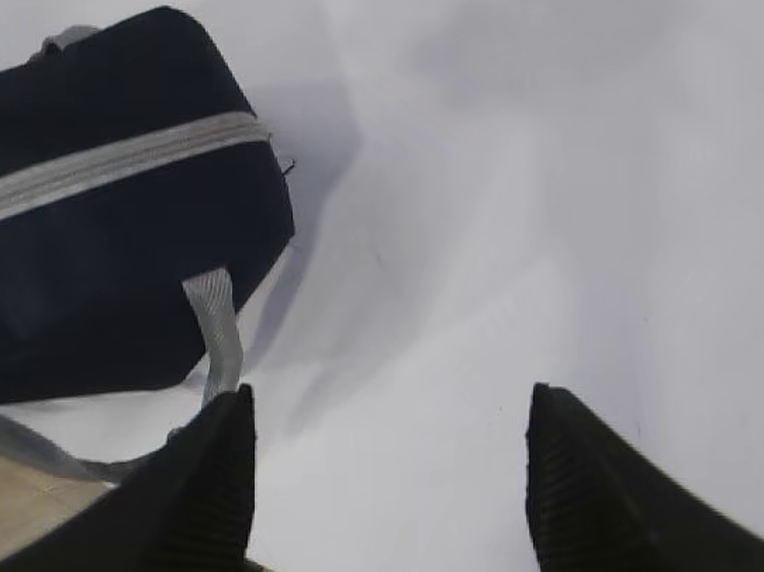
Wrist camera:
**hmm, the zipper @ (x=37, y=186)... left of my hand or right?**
left

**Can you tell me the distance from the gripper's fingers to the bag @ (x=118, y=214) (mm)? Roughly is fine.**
203 millimeters

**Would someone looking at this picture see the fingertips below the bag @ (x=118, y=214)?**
yes

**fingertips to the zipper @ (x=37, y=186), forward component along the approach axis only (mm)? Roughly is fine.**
169 millimeters

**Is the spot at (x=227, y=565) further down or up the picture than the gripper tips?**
down

